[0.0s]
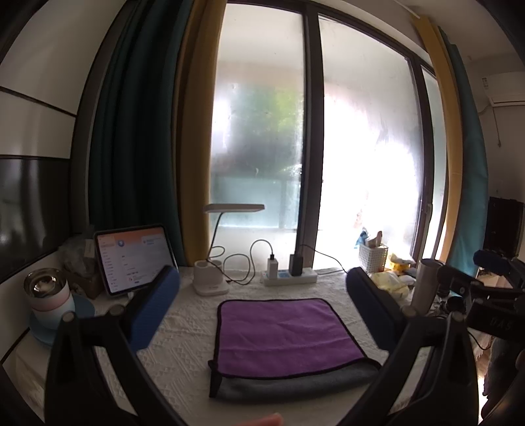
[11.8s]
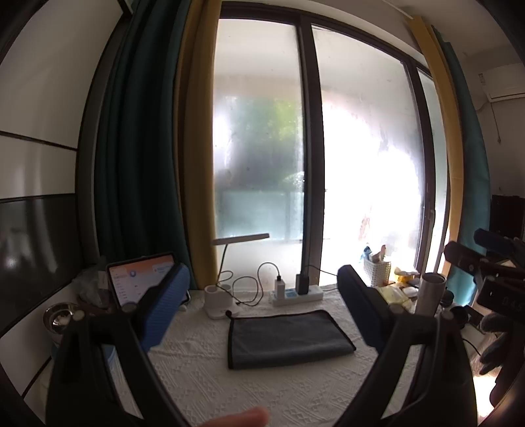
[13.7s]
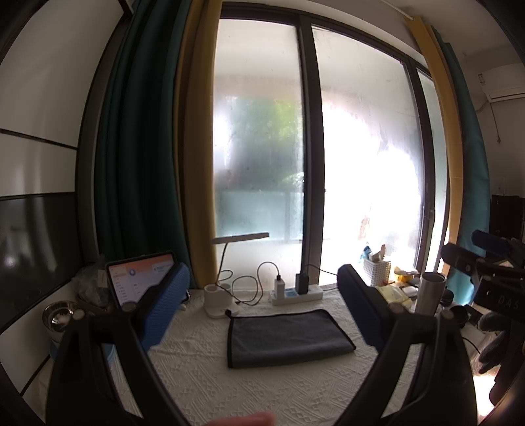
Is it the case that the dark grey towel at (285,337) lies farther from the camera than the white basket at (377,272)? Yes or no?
No
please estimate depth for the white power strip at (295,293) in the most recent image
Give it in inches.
The camera sees the white power strip at (295,293) in the most recent image at a depth of 26.3 inches.
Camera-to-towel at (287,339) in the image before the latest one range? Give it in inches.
The towel at (287,339) in the image before the latest one sits 17.6 inches from the camera.
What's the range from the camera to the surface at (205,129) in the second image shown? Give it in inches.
The surface at (205,129) in the second image shown has a depth from the camera of 22.6 inches.
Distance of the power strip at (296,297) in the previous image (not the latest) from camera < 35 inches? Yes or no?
Yes
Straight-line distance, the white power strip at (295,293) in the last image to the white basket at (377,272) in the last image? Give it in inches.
The Euclidean distance from the white power strip at (295,293) in the last image to the white basket at (377,272) in the last image measures 13.0 inches.
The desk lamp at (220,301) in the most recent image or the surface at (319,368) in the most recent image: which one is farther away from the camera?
Of the desk lamp at (220,301) in the most recent image and the surface at (319,368) in the most recent image, the one sitting further away is the desk lamp at (220,301) in the most recent image.
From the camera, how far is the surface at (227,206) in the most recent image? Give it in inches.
The surface at (227,206) in the most recent image appears at a camera distance of 32.0 inches.
